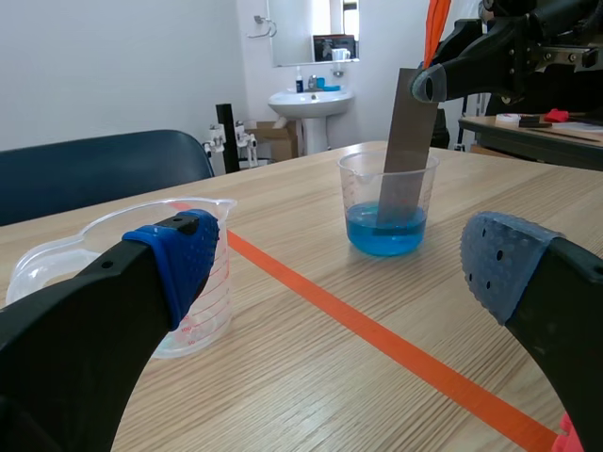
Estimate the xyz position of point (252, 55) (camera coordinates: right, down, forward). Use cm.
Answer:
(-36.3, -122.7, 254.2)

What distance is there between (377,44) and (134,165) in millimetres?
2235

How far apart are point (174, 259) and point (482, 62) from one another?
294mm

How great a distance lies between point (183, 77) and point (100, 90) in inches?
19.32

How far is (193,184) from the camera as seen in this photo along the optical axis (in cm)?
64.1

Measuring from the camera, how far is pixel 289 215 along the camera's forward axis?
0.477m

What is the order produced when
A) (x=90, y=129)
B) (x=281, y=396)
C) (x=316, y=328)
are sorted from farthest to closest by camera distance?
(x=90, y=129) > (x=316, y=328) > (x=281, y=396)

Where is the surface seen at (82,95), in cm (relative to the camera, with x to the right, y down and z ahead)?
(-123.7, -76.4, 204.1)

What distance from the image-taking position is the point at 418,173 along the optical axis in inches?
12.62

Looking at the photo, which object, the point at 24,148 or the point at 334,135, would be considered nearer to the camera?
the point at 24,148

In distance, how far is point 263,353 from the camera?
0.245m

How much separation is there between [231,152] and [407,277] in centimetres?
177.0

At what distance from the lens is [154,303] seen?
0.308 ft

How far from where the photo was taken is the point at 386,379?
220 millimetres

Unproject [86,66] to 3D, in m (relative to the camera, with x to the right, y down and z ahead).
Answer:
(-1.197, -0.913, 2.009)

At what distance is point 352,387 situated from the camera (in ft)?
0.707

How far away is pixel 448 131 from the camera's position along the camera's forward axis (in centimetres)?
250.2

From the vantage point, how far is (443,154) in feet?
2.449

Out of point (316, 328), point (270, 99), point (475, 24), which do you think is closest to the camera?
point (316, 328)

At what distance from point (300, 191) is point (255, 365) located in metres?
0.366

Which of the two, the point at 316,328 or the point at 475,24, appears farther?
the point at 475,24

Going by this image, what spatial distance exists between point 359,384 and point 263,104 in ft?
8.797

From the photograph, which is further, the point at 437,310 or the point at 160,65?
the point at 160,65
